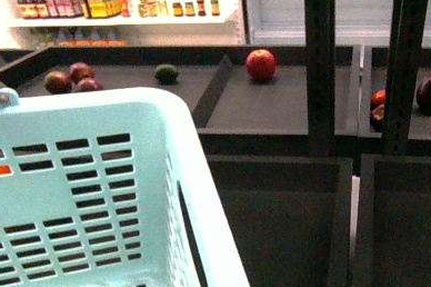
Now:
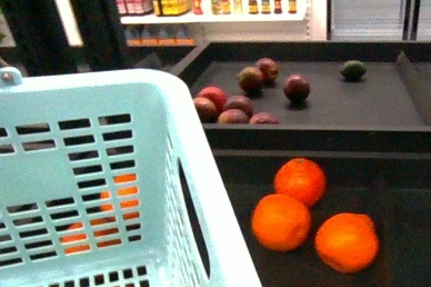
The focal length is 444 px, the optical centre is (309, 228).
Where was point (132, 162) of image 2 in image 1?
[132, 181]
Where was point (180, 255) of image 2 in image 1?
[180, 278]
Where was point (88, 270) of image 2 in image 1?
out of view
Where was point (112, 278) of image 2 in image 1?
out of view
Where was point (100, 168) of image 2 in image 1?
[99, 187]
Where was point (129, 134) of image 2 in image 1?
[128, 153]
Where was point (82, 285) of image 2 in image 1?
out of view
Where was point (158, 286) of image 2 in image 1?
out of view
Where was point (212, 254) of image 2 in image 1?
out of view
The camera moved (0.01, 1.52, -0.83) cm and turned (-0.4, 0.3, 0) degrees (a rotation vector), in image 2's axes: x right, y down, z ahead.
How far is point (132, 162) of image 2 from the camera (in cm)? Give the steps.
In image 1: (132, 181)
Lens distortion: small
Without the rotation = (132, 181) rotated by (0.4, -0.3, 0) degrees = (129, 178)
Parallax in y = 178 - 162 = 16 px
Pixels from centre = 178 - 228 = -50 px
Depth = (focal length * move down - pixels from centre * move ahead) / parallax = (444 * 1.52 - (-50) * (-0.83)) / 16 = (674.88 - 41.5) / 16 = 633.38 / 16 = 39.6 cm
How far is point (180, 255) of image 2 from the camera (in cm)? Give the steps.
In image 1: (180, 278)
Lens distortion: small
Without the rotation = (180, 278) rotated by (0.4, -0.3, 0) degrees = (178, 275)
Parallax in y = 275 - 255 = 20 px
Pixels from centre = 275 - 228 = 47 px
Depth = (focal length * move down - pixels from centre * move ahead) / parallax = (444 * 1.52 - 47 * (-0.83)) / 20 = (674.88 - (-39.01)) / 20 = 713.89 / 20 = 35.7 cm
